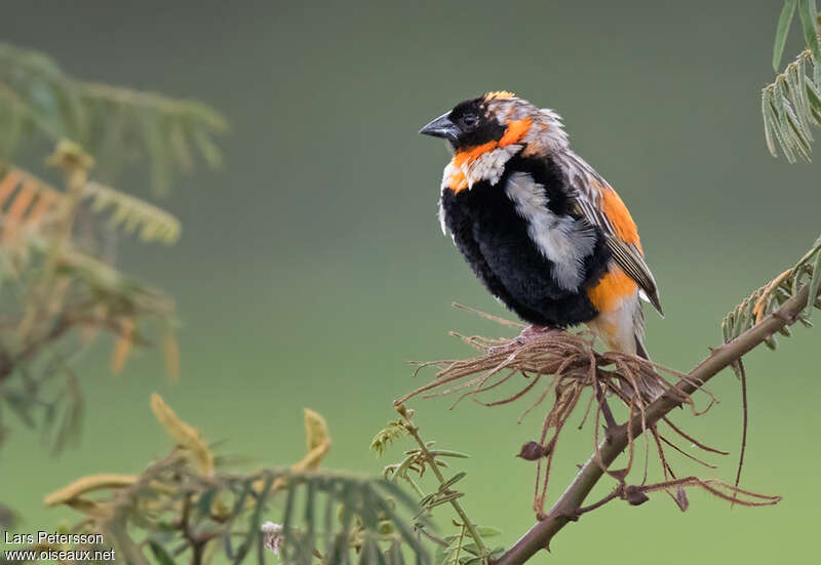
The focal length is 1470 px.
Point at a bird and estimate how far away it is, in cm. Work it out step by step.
Location: (541, 222)
Edges: (455, 107), (641, 357)
Size in pixels = √((641 − 455)² + (357 − 107)²) = 312 px
True size ≈ 9.5 cm
Distance from the camera = focal length × true size ÷ size in pixels = 1470 × 9.5 ÷ 312 = 44.8 cm
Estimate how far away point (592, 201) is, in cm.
44.5
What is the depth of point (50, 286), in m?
0.230
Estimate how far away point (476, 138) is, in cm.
46.5
